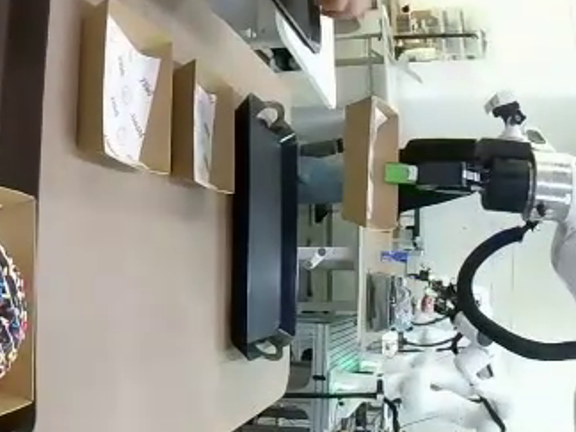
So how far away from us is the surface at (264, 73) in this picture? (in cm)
107.3 cm
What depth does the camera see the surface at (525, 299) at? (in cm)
470.0 cm
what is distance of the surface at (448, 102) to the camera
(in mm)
4550 mm
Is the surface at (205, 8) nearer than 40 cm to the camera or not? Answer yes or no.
No
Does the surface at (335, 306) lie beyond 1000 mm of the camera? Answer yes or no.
Yes
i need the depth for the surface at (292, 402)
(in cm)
266.5 cm
